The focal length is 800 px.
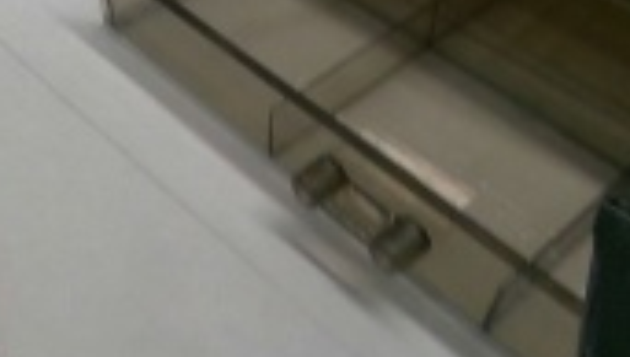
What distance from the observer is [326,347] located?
0.601 feet

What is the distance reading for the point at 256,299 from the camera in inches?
7.48

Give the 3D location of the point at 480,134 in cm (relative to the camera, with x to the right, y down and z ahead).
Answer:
(4.5, -1.2, 22.9)

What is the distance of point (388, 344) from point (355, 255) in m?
0.025

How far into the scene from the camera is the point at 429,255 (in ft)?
0.608

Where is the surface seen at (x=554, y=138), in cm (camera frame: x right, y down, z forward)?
(6.5, -1.1, 23.1)

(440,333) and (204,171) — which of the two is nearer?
(440,333)

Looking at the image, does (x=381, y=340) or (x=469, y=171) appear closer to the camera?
(x=381, y=340)

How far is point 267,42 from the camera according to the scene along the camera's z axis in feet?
0.815

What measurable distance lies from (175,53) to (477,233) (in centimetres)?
10.3

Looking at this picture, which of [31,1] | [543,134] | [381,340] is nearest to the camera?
[381,340]

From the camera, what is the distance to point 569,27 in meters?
0.260

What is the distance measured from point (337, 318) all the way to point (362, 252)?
0.020m

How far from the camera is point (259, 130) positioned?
0.214 metres

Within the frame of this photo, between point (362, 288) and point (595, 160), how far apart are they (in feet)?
0.255

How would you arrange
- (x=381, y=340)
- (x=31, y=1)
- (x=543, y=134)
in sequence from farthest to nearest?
1. (x=31, y=1)
2. (x=543, y=134)
3. (x=381, y=340)

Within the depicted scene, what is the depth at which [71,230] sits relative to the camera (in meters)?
0.199

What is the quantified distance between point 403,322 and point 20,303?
9.0 cm

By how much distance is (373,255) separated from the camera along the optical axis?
0.184m

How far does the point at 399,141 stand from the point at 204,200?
5.7 cm

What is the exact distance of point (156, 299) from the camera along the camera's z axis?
0.615ft

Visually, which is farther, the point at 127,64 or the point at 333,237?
the point at 127,64

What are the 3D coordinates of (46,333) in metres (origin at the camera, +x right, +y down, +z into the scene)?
(-0.062, 0.036, 0.179)
